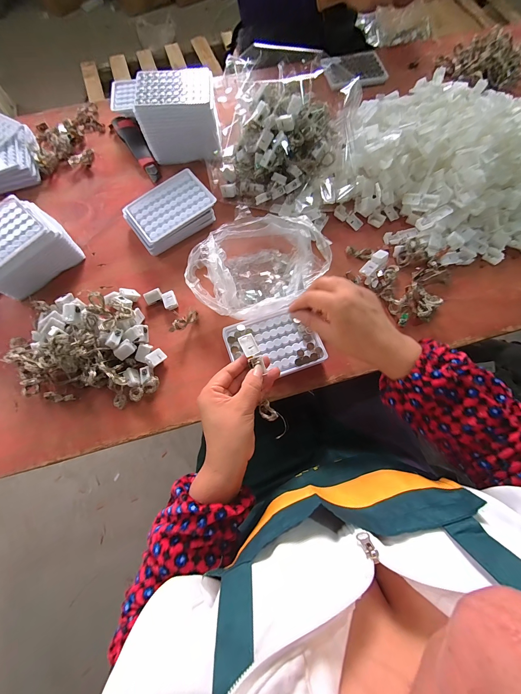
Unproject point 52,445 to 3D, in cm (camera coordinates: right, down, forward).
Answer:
(-28.8, 13.7, 37.9)

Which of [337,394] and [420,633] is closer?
[420,633]

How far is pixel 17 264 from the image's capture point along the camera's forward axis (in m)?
0.406

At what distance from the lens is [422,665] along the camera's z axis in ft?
0.580

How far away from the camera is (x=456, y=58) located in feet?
1.923

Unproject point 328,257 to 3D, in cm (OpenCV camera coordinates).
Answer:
(10.4, -13.6, 41.6)

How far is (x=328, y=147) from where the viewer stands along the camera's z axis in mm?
463

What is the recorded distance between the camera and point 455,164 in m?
0.450

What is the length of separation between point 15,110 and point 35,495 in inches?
68.83

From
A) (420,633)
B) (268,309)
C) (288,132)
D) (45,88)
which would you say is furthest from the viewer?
(45,88)

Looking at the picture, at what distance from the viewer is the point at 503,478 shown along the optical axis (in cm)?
28.0

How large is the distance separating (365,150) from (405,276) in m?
0.226

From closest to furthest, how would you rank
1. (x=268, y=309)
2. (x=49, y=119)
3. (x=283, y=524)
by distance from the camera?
(x=283, y=524), (x=268, y=309), (x=49, y=119)

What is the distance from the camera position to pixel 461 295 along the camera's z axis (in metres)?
0.440

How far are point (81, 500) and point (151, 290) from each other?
2.486 feet

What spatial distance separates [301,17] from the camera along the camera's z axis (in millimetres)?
739

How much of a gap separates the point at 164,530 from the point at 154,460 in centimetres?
64.3

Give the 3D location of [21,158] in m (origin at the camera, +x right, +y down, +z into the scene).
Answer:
(-0.435, -0.343, 0.498)

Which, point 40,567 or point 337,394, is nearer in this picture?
point 337,394

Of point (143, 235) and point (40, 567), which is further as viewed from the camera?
point (40, 567)

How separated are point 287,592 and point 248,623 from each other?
0.036m

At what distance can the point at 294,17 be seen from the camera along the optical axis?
737mm

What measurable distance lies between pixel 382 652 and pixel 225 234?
1.573ft
